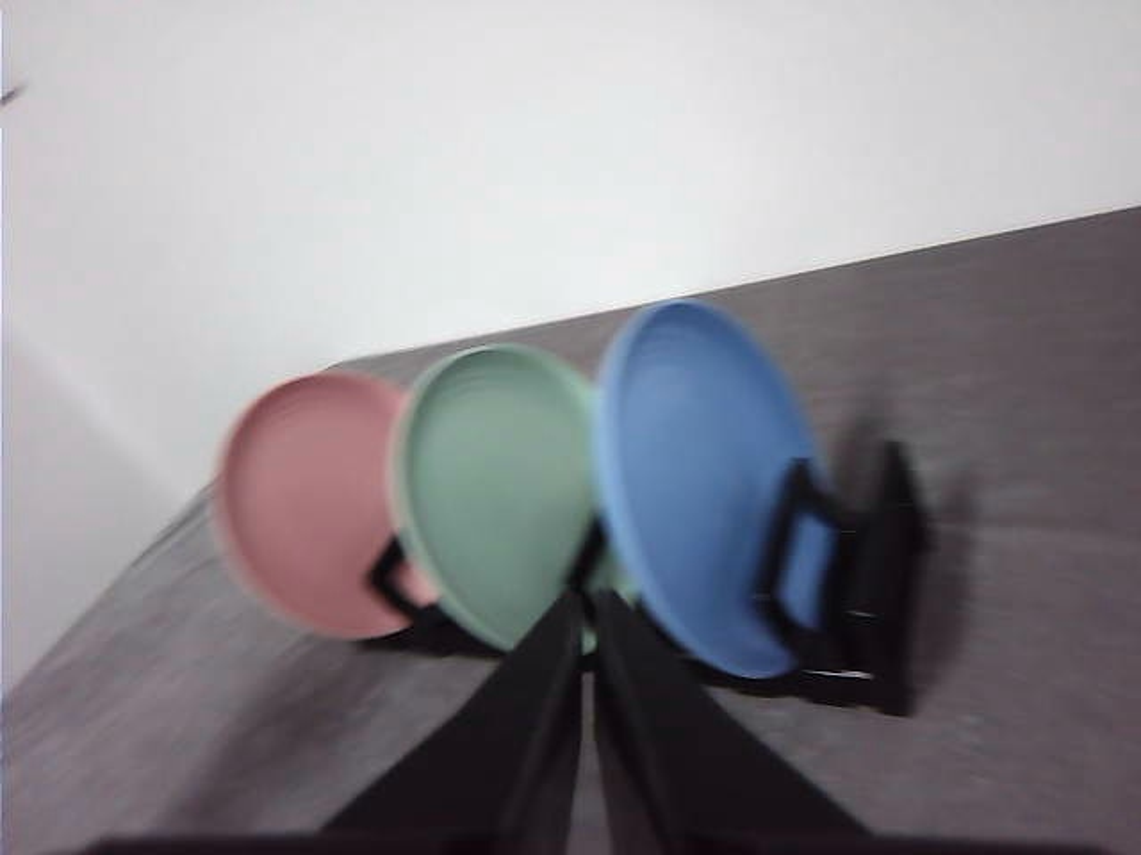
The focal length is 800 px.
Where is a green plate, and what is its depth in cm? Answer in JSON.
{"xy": [492, 488], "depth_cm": 50.0}
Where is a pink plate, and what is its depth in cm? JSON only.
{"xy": [303, 515], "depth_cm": 58.7}
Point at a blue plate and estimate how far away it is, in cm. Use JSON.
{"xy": [699, 437], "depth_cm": 45.0}
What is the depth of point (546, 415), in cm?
54.4
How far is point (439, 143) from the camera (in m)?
0.829
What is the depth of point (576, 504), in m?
0.542
